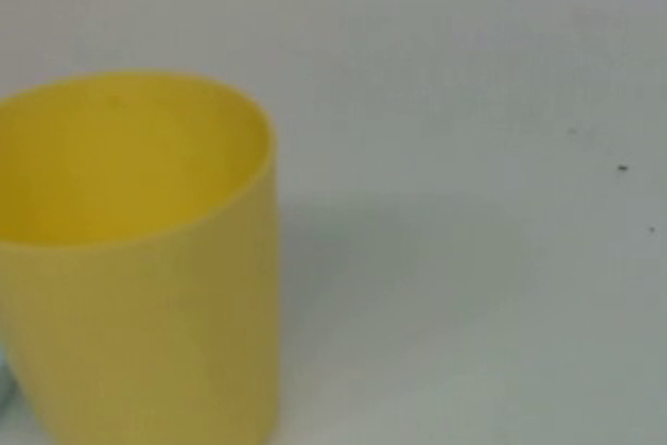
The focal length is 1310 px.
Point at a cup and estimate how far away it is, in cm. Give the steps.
Location: (118, 289)
Edge pixels: (3, 343), (277, 206)
Size in the image = √((277 − 3)² + (343 − 206)²) = 306 px
Real size ≈ 6.7 cm
Distance = focal length × real size ÷ size in the image = 1310 × 6.7 ÷ 306 = 28.7 cm
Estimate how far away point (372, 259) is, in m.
0.384
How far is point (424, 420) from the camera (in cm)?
33.0
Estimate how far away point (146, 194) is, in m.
0.338
